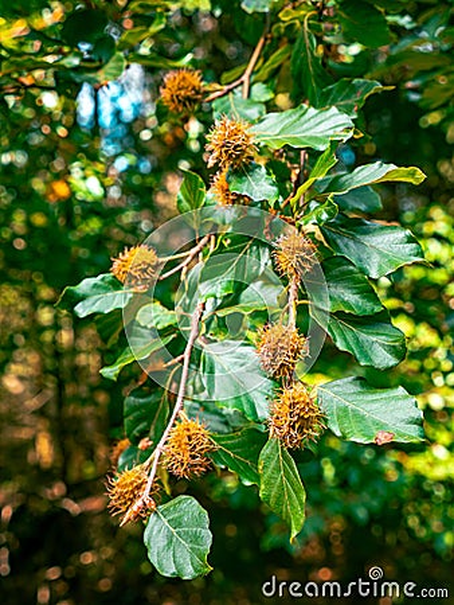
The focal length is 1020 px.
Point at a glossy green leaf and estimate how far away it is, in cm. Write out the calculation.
Location: (368, 178)
Endpoints: (314, 186), (421, 171)
Size in the image = √((421 - 314)² + (186 - 171)²) = 108 px
Physical size ≈ 4.5 cm
Distance from the camera = focal length × physical size / size in the image = 1020 × 4.5 / 108 = 42.5 cm
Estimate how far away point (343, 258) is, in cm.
44.0
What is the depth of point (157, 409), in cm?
51.1
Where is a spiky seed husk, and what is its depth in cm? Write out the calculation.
Location: (296, 417)
Endpoints: (293, 448), (298, 382)
Size in the image = √((298 - 293)² + (448 - 382)²) = 66 px
Physical size ≈ 2.7 cm
Distance from the camera = focal length × physical size / size in the image = 1020 × 2.7 / 66 = 41.7 cm
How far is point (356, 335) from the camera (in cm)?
43.6
